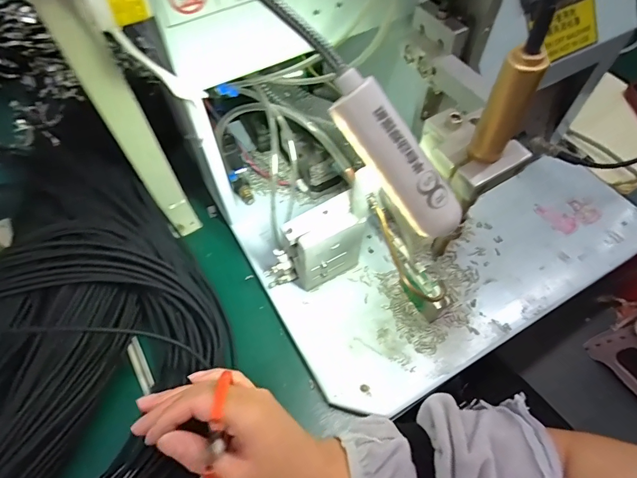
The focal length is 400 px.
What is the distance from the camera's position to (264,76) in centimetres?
31.3

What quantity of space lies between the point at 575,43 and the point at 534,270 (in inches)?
8.15

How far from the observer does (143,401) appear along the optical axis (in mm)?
288

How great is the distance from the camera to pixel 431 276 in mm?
397

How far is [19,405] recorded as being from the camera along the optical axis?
31.9 cm

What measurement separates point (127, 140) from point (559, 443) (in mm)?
432

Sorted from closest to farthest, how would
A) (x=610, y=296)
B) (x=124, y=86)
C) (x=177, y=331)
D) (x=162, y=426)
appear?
(x=162, y=426), (x=124, y=86), (x=177, y=331), (x=610, y=296)

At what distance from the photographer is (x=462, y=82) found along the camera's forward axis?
0.251 m

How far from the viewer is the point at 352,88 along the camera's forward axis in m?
0.168

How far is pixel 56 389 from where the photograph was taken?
0.334 m

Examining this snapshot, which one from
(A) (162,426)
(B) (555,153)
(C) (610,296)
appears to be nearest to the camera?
(A) (162,426)

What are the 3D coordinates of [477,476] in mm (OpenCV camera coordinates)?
(107, 160, 268)

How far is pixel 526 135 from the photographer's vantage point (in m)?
0.431

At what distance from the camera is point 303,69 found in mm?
305

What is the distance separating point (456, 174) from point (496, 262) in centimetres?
23.1

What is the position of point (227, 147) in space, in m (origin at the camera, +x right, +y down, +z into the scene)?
(-0.094, -0.095, 0.410)

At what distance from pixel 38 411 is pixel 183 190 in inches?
9.83

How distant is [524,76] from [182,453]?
0.916ft

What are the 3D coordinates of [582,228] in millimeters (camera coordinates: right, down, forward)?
(280, -11, 422)

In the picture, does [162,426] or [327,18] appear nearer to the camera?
[162,426]

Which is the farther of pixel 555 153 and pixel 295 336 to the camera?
pixel 555 153

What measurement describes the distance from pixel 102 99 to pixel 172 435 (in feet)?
0.870

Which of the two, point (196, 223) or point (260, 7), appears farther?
point (196, 223)
